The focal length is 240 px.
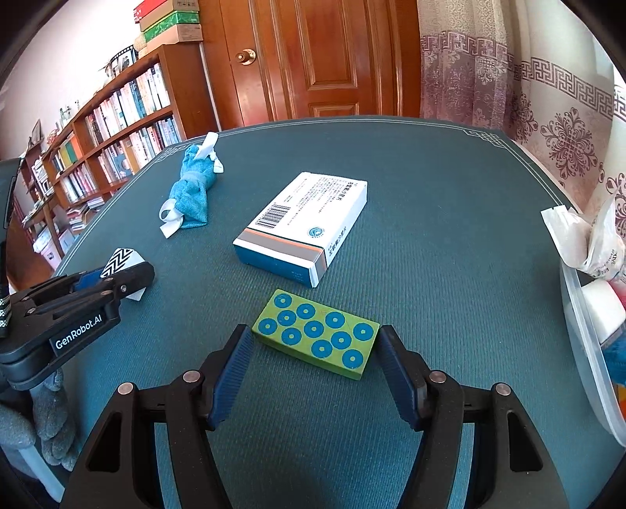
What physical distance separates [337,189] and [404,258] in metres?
0.076

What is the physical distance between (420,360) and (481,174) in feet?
0.857

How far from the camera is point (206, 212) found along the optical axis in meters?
0.213

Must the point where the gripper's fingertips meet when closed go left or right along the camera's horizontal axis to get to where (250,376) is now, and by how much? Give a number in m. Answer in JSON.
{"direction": "left", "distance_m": 0.036}

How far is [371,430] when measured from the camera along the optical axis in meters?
0.093

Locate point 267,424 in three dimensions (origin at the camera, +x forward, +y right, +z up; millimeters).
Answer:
(100, -24, -80)

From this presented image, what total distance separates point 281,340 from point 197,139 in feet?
1.726

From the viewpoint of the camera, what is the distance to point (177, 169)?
343 mm

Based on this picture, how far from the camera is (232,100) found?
796mm

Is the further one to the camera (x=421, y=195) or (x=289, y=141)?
(x=289, y=141)

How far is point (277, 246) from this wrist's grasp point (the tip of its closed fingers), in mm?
60

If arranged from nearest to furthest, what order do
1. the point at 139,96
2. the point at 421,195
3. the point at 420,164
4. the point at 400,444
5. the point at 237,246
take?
the point at 400,444 → the point at 237,246 → the point at 421,195 → the point at 420,164 → the point at 139,96

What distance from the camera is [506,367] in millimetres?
96

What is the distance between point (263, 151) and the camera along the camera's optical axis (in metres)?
0.314

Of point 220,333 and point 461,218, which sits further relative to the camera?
point 461,218

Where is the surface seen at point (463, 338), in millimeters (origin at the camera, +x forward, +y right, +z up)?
(115, 86, -42)

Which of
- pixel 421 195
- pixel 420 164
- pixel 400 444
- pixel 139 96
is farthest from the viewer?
pixel 139 96

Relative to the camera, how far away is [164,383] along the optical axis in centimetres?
11.6

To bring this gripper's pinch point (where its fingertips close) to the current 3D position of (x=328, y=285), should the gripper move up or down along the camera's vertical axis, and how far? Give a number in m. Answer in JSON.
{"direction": "up", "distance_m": 0.024}

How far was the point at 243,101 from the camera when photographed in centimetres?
79.3

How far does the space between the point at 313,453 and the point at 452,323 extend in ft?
0.342

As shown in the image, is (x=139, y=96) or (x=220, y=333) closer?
(x=220, y=333)

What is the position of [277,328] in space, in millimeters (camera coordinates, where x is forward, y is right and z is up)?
(118, -18, -32)

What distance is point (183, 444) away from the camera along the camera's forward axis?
0.142 ft

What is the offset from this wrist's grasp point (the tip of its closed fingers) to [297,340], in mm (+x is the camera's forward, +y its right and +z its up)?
(-17, -9, 0)

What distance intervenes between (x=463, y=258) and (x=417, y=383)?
118 mm

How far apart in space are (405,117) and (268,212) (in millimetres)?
374
